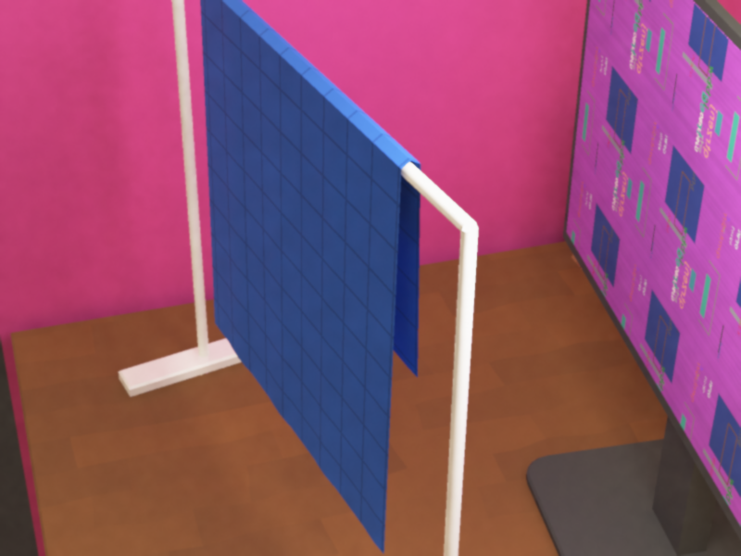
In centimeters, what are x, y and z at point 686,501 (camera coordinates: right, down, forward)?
(24.7, 17.5, 113.0)

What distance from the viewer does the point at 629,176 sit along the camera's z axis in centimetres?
114.4

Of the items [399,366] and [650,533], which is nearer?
[650,533]

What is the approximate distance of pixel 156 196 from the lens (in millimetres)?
1398

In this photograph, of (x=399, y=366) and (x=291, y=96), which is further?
(x=399, y=366)

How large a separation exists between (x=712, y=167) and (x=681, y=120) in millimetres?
58

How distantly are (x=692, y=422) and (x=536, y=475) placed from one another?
0.20m

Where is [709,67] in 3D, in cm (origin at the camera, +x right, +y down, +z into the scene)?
(22.8, -14.2, 97.4)

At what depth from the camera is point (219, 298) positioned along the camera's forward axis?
1.24 meters

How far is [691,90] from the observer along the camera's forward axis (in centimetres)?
100.7

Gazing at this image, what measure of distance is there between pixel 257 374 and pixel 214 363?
0.563ft

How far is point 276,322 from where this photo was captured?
1.12m

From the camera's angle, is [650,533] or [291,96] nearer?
[291,96]

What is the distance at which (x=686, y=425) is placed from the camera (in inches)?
42.76

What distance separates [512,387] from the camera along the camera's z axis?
135.1 cm

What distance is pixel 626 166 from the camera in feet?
3.76

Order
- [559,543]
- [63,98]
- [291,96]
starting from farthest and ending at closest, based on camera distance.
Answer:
[63,98] → [559,543] → [291,96]

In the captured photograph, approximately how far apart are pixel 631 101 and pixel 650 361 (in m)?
0.20

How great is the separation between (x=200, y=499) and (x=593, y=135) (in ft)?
1.48

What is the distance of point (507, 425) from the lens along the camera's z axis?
130.7cm

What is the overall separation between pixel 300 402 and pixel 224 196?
0.18 m

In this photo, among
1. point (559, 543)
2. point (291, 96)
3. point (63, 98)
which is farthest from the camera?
point (63, 98)

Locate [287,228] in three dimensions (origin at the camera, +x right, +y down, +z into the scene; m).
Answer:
(-0.060, -0.036, 1.050)
